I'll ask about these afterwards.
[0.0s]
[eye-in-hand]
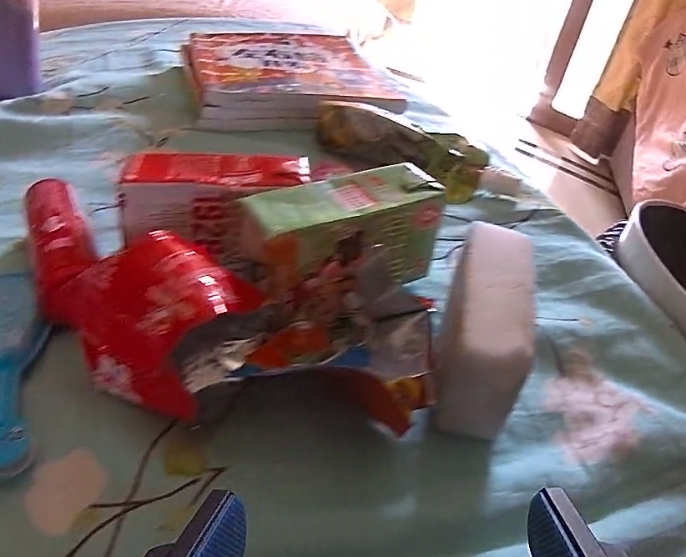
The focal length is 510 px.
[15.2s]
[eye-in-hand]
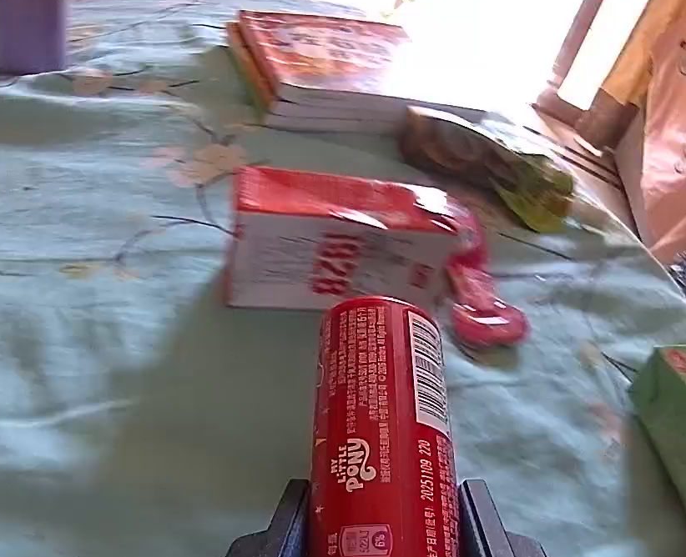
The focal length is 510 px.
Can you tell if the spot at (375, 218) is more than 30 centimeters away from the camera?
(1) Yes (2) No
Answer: (2)
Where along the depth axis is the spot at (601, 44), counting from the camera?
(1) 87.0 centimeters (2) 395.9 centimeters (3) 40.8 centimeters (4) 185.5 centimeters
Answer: (4)
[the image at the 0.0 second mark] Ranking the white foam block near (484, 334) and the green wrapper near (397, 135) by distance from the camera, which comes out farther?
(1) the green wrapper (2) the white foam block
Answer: (1)
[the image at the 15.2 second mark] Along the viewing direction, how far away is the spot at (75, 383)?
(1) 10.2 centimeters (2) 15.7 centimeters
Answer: (2)
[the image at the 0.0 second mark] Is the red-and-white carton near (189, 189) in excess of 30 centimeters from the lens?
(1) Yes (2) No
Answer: (2)
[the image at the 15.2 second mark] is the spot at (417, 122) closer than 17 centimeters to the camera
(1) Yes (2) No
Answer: (2)
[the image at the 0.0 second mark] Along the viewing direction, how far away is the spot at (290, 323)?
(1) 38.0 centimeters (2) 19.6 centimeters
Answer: (2)
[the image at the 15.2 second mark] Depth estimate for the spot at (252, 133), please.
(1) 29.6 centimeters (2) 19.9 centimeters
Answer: (1)
